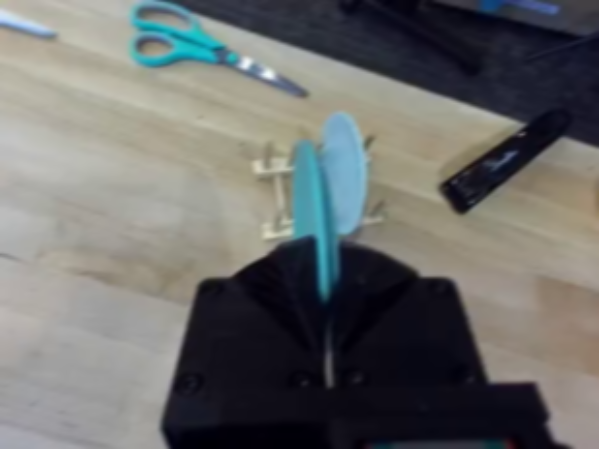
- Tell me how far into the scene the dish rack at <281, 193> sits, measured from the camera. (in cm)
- Approximately 47.5cm
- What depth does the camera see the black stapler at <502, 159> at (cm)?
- Approximately 45.4cm
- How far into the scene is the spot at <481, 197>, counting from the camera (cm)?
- Approximately 49.5cm
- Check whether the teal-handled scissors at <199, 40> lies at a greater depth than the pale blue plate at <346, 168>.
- Yes
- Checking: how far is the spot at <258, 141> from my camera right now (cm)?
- Approximately 49.7cm
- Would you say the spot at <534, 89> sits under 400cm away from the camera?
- Yes
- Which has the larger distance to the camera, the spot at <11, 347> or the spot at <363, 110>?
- The spot at <363, 110>
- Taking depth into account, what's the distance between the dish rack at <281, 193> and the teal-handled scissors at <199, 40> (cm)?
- Approximately 19.6cm
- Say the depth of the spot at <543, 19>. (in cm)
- Approximately 161.0cm
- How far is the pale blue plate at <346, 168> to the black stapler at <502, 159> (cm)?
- Approximately 17.3cm
